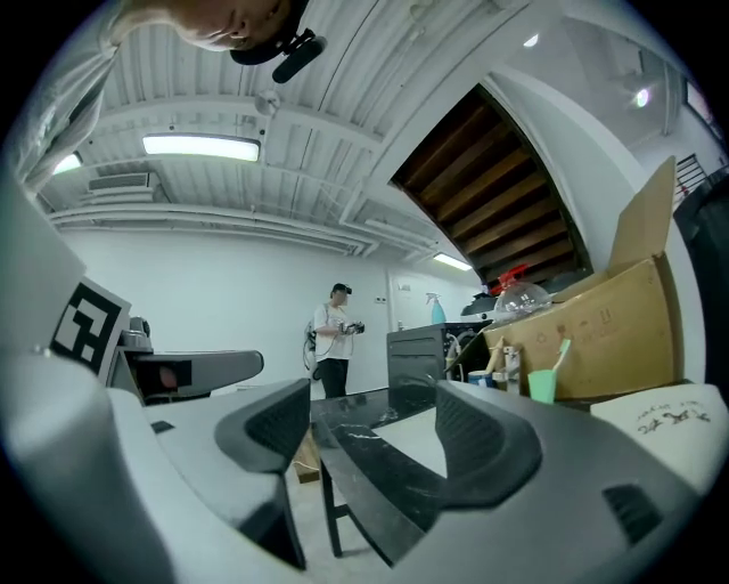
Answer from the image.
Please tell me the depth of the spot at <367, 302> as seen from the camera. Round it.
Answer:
2.7 metres.
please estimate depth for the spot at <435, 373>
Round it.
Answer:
0.8 metres.
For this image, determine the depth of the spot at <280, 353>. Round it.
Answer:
1.9 metres.
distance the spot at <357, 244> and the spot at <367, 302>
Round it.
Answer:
0.9 metres.
